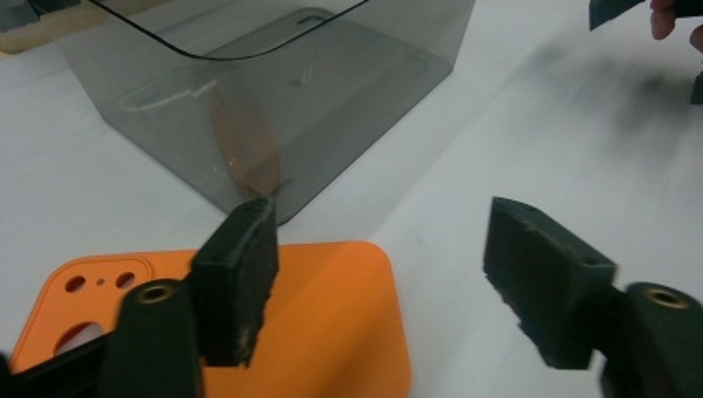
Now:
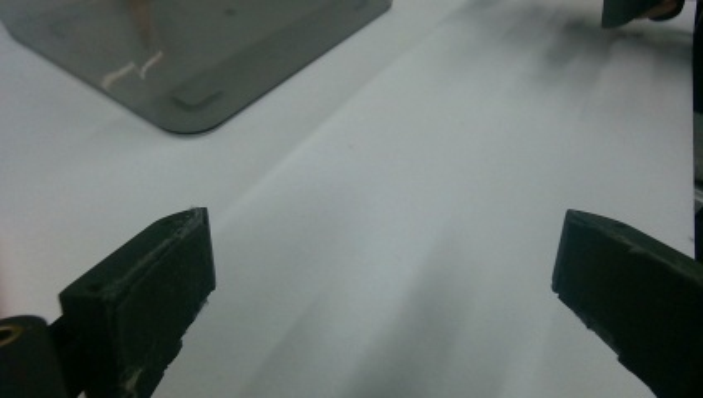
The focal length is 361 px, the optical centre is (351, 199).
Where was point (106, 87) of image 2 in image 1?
[185, 174]
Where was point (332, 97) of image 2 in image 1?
[399, 181]
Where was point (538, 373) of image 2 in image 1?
out of view
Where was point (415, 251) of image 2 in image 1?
[492, 371]
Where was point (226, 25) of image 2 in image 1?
[292, 98]
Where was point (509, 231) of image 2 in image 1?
hidden
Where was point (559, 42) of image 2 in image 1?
[635, 104]
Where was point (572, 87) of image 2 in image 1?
[654, 162]
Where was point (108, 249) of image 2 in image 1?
hidden
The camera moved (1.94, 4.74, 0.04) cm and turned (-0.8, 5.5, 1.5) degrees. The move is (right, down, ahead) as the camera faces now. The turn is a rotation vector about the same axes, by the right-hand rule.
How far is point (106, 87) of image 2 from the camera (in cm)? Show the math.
Same point in image 1: (185, 174)
Lens distortion: small
Corrected for the turn = (185, 174) rotated by (0.8, -5.5, -1.5) degrees = (140, 173)
Parallax in y = 173 - 87 = 86 px
Pixels from centre = 173 - 199 = -26 px
Depth = (focal length * move down - pixels from centre * move ahead) / parallax = (361 * 4.74 - (-26) * 0.04) / 86 = (1711.14 - (-1.04)) / 86 = 1712.18 / 86 = 19.9 cm
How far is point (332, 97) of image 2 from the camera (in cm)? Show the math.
Same point in image 1: (399, 181)
Lens distortion: small
Corrected for the turn = (399, 181) rotated by (0.8, -5.5, -1.5) degrees = (364, 175)
Parallax in y = 175 - 97 = 78 px
Pixels from centre = 175 - 199 = -24 px
Depth = (focal length * move down - pixels from centre * move ahead) / parallax = (361 * 4.74 - (-24) * 0.04) / 78 = (1711.14 - (-0.96)) / 78 = 1712.1 / 78 = 21.9 cm
